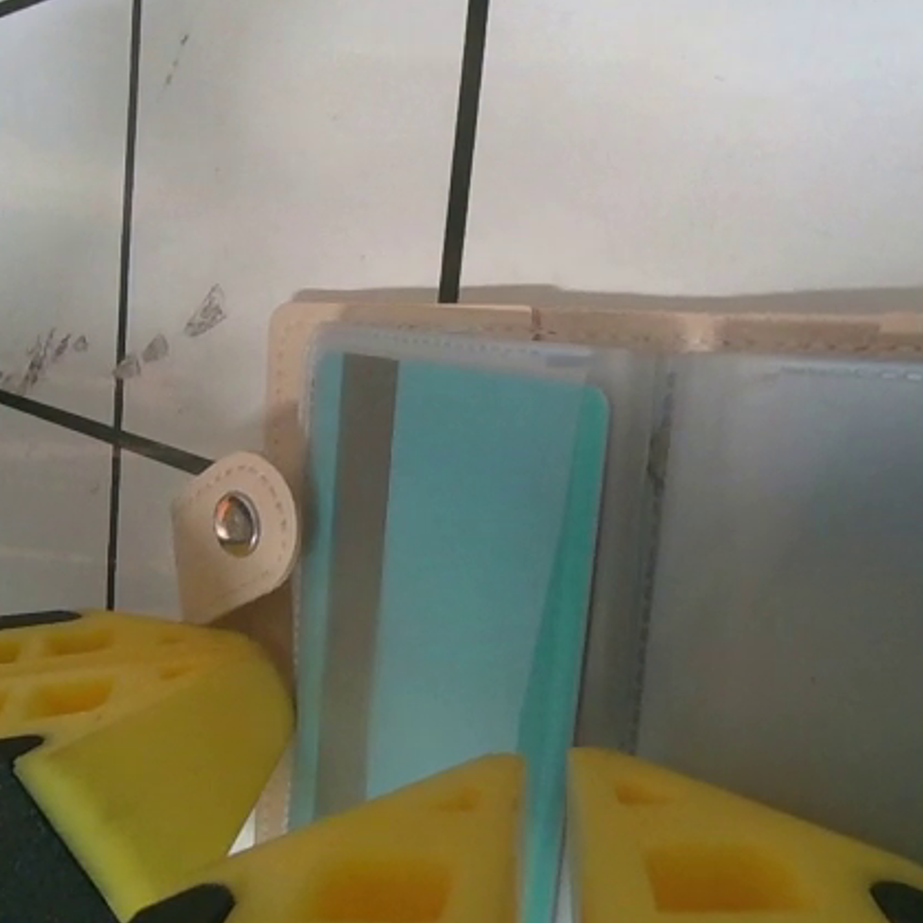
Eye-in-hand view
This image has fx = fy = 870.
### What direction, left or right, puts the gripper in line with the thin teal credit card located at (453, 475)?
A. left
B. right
A. left

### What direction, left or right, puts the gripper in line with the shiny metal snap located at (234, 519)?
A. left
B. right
A. left

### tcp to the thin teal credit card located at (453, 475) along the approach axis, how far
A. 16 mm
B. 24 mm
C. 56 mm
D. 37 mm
D. 37 mm

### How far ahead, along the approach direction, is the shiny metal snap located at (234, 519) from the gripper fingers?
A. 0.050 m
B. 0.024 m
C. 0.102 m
A. 0.050 m

